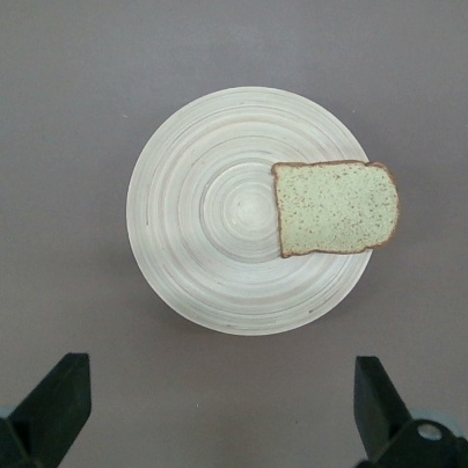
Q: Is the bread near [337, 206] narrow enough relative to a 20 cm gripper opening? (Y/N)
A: Y
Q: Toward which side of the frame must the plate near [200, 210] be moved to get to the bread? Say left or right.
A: right
